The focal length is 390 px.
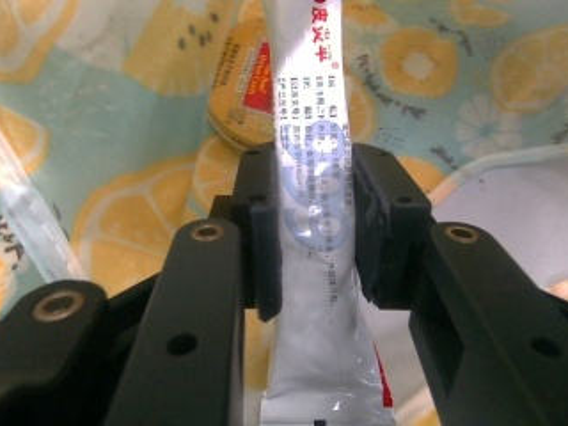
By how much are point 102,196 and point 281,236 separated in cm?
11.6

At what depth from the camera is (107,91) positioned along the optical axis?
0.19m

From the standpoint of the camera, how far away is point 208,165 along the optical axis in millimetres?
185

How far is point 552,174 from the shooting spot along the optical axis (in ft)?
0.68

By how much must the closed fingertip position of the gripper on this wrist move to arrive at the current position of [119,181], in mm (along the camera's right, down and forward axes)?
(-80, -10, 68)

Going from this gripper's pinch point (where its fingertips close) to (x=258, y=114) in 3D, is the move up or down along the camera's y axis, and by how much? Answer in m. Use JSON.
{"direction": "up", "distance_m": 0.040}

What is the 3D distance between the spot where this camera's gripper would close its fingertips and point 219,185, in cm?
8.3

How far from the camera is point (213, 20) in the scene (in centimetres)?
20.9

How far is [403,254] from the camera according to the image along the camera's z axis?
0.08 m

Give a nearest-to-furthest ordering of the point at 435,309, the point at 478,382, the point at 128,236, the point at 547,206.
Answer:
the point at 478,382 → the point at 435,309 → the point at 128,236 → the point at 547,206

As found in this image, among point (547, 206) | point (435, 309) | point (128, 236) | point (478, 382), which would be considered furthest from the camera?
point (547, 206)

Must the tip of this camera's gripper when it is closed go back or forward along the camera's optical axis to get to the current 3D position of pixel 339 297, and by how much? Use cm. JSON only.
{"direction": "back", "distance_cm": 1.9}

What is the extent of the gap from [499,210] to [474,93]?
0.07 metres

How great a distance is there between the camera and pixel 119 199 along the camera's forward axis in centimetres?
17.3

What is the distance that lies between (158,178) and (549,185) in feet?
0.66

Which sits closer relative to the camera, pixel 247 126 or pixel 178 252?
pixel 178 252

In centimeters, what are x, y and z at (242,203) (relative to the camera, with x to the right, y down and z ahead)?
(-0.9, -0.2, 8.0)

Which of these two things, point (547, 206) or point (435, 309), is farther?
point (547, 206)

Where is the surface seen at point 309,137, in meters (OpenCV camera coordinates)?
(0.006, -0.016, 0.083)

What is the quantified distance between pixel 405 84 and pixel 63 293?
0.20 m

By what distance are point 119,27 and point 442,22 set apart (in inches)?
7.01

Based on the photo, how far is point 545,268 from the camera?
7.51 inches

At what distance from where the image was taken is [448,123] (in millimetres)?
205

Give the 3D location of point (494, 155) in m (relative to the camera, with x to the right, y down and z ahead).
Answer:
(0.112, -0.031, 0.204)

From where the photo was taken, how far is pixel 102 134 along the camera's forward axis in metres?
0.18

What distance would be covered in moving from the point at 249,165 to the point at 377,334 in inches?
4.48
